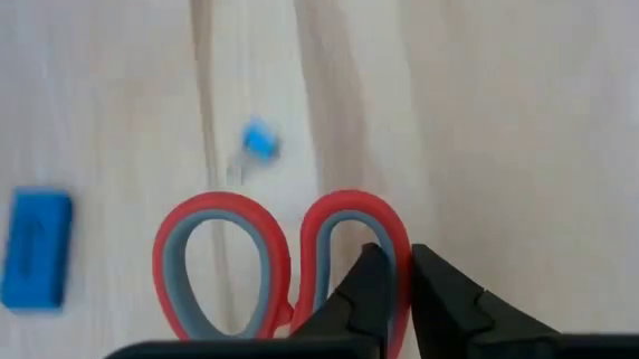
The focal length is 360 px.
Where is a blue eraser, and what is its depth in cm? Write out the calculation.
Position in the image: (40, 218)
Endpoints: (30, 308), (43, 190)
Span in the image = √((43 - 30)² + (308 - 190)²) = 119 px
True span ≈ 5.0 cm
Distance = focal length · true span / span in the image = 360 · 5.0 / 119 = 15.1 cm
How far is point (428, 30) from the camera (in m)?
0.17
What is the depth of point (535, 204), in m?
0.16
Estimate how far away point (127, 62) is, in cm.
16.6
